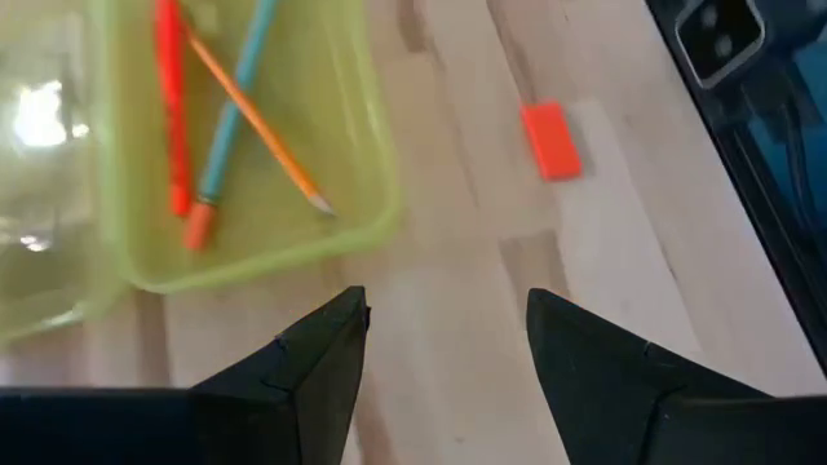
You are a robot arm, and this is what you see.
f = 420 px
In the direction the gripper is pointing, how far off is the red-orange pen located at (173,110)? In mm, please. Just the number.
154
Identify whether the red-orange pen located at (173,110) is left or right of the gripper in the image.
left
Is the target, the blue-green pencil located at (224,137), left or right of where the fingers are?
left
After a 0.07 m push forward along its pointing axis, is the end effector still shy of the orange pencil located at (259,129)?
Yes.
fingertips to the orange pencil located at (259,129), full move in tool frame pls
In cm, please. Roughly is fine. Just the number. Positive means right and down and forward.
(-10, -3, 14)
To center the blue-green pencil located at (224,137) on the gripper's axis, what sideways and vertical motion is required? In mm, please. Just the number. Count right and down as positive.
(-120, -27)
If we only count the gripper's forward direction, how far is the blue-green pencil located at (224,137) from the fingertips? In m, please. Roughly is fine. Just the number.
0.14
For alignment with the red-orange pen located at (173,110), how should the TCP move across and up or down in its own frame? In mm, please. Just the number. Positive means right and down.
(-152, -42)
